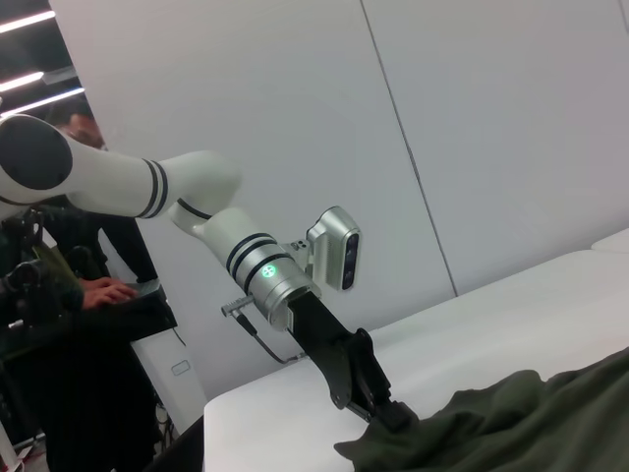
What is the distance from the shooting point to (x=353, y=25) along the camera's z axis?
849 mm

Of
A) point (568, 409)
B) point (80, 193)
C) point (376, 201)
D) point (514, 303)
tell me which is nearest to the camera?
point (568, 409)

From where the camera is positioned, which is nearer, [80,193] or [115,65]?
[80,193]

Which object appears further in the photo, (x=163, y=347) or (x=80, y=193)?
(x=163, y=347)

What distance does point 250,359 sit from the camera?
2.831ft

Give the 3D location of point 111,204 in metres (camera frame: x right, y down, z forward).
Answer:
(-0.189, -0.031, 0.541)

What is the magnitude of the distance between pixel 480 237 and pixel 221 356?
0.420m

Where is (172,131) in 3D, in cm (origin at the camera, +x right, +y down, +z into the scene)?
(-20.4, -14.8, 82.6)

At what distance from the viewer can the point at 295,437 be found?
1.940 ft

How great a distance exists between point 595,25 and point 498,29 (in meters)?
0.154

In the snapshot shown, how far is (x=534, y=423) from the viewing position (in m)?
0.439

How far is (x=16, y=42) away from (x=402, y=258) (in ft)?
15.482

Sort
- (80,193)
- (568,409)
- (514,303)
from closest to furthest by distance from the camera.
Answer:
1. (568,409)
2. (80,193)
3. (514,303)

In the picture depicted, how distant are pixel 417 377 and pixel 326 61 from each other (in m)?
0.463

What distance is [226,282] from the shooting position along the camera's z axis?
2.796 feet

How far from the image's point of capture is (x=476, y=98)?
0.884 meters

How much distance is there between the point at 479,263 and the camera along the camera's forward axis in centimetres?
89.8

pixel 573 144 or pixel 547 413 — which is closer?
pixel 547 413

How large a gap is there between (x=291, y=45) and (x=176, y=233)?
0.309m

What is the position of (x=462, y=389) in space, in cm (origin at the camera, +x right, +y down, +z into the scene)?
(13.3, 14.3, 56.3)

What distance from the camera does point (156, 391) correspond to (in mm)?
1706

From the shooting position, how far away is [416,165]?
0.877m

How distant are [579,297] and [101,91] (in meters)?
0.663
